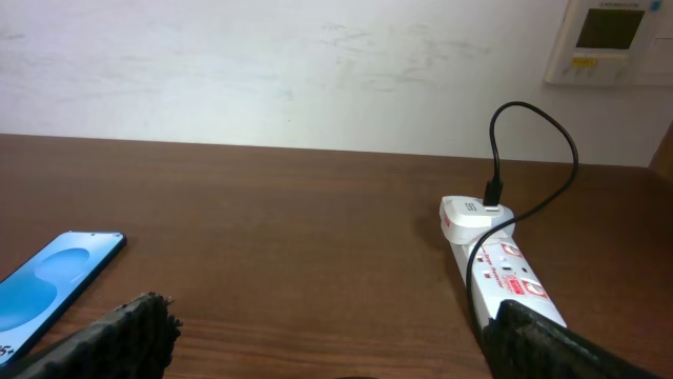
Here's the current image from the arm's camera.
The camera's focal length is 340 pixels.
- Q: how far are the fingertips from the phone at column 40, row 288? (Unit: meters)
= 0.341
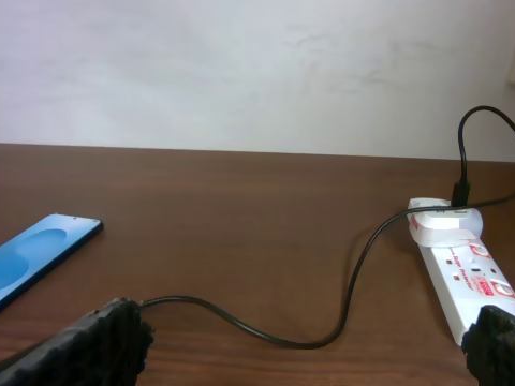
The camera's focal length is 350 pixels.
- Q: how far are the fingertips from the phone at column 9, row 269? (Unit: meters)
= 0.375
